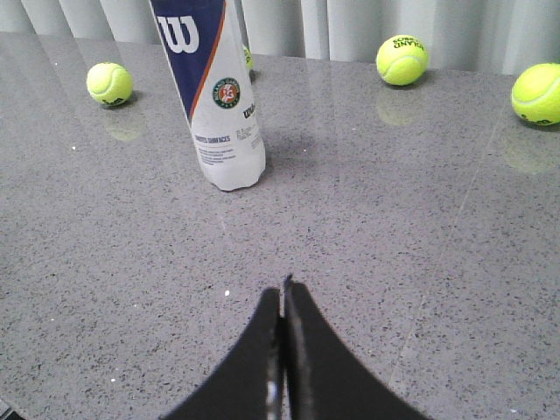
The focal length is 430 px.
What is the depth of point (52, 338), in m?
0.353
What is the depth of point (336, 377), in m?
0.072
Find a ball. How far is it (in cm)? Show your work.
Location: (535, 91)
Edges: (535, 65), (535, 123)
Apparent size = 123 - 65 = 58 px
True size ≈ 6.4 cm
Depth = focal length × true size / apparent size = 430 × 6.4 / 58 = 47.4 cm
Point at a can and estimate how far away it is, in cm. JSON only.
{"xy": [199, 30], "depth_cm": 35.8}
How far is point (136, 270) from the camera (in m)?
0.400
